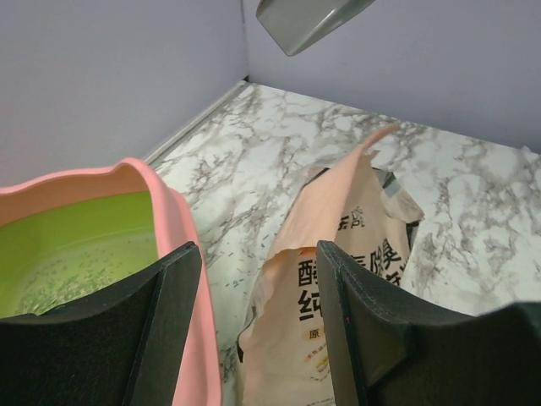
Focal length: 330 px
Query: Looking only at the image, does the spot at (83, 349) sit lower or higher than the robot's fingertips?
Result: The spot at (83, 349) is lower in the image.
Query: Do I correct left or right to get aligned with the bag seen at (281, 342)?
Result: For the bag seen at (281, 342), it's right.
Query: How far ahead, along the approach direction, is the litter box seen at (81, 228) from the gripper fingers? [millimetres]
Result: 207 mm ahead.
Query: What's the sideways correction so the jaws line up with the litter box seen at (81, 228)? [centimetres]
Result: Close to 27.3 cm left.
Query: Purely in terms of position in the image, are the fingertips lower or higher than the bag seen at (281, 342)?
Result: In the image, the fingertips appear higher than the bag seen at (281, 342).
